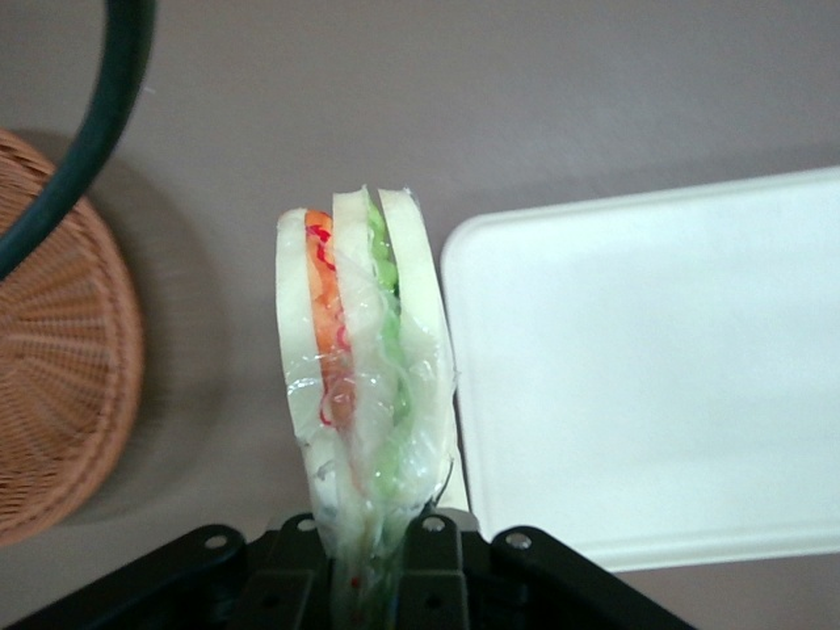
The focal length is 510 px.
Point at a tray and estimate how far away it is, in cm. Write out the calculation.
Position in the image: (656, 369)
Edge pixels: (638, 195), (671, 565)
Span in the image = sqrt((671 - 638)^2 + (565 - 195)^2) = 371 px
Real span ≈ 27.1 cm
Depth = focal length * real span / span in the image = 510 * 27.1 / 371 = 37.3 cm
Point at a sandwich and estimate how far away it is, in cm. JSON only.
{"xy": [361, 381], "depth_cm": 12.3}
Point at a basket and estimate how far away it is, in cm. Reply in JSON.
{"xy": [59, 381], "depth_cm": 36.6}
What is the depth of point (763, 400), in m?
0.358
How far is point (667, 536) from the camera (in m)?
0.371
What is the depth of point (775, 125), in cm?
33.7
